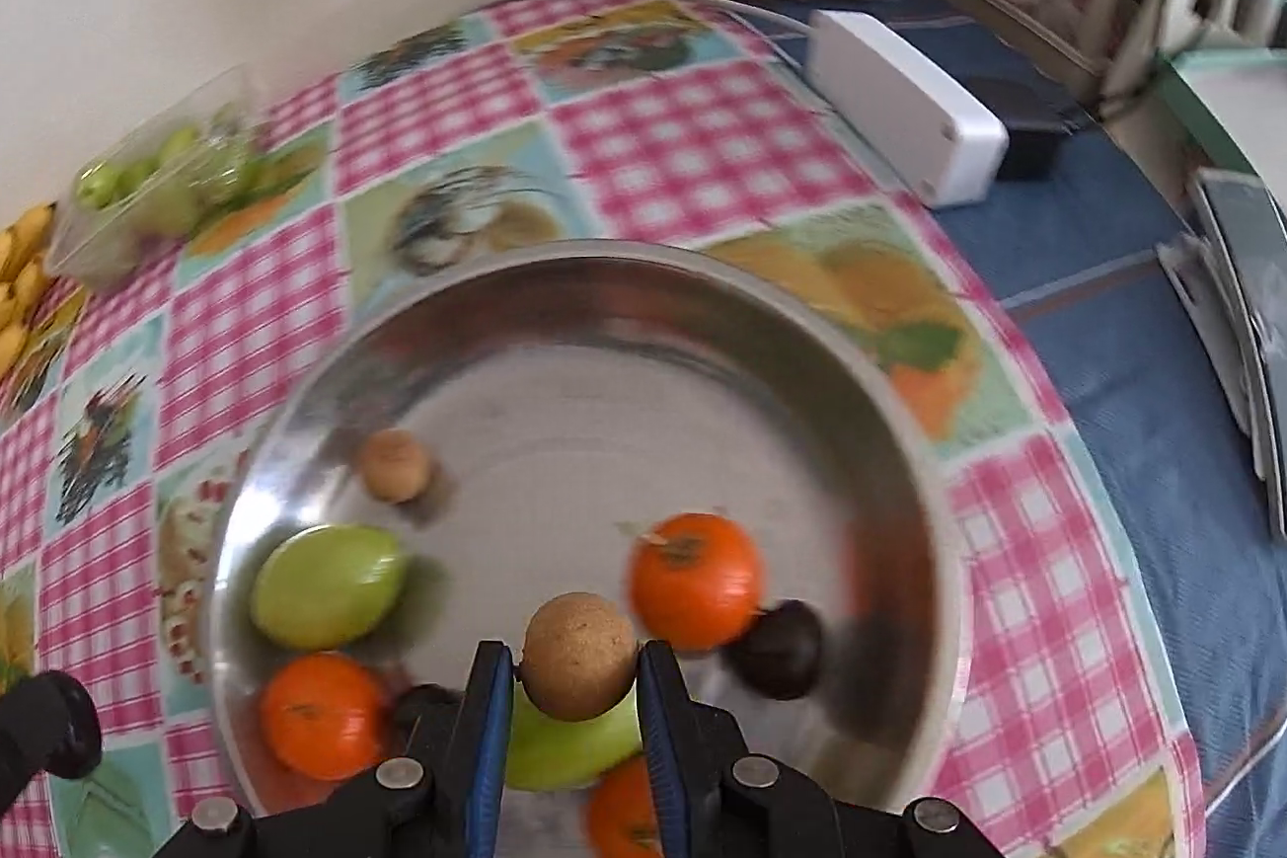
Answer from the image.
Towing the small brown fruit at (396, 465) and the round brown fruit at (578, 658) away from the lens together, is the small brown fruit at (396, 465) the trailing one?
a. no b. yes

a

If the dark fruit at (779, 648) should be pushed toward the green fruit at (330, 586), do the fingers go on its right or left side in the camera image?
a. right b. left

a

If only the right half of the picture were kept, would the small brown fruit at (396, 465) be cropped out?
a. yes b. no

a

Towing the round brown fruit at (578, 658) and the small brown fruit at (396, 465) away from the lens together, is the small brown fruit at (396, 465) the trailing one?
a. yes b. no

b

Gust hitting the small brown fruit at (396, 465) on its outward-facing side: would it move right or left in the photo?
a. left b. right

b

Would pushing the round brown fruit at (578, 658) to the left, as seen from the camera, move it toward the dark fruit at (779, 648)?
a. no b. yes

a

